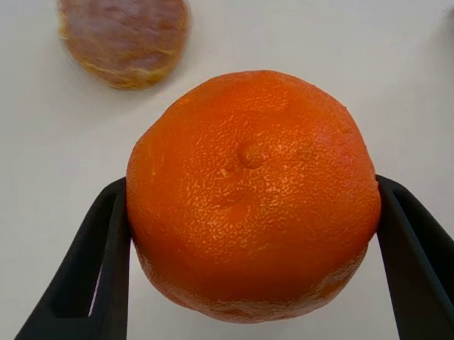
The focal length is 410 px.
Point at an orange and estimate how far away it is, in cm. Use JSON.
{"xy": [255, 197], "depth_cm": 8.8}
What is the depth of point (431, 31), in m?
0.265
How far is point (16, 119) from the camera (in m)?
0.257
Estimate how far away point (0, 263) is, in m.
0.242
